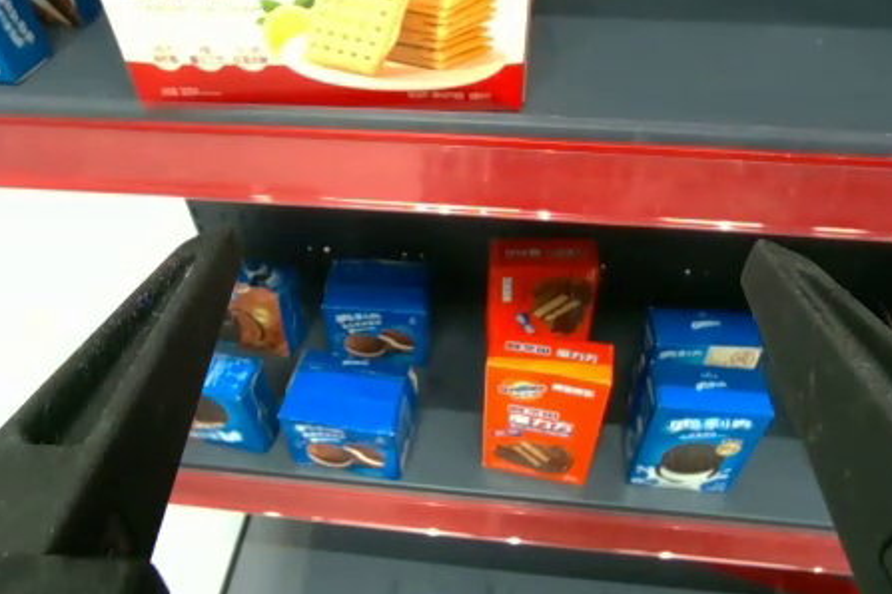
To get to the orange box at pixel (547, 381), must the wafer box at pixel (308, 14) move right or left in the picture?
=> right
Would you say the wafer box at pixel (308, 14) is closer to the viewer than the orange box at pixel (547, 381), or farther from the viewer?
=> closer
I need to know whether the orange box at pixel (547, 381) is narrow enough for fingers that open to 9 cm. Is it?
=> no
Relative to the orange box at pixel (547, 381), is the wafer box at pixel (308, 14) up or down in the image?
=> up
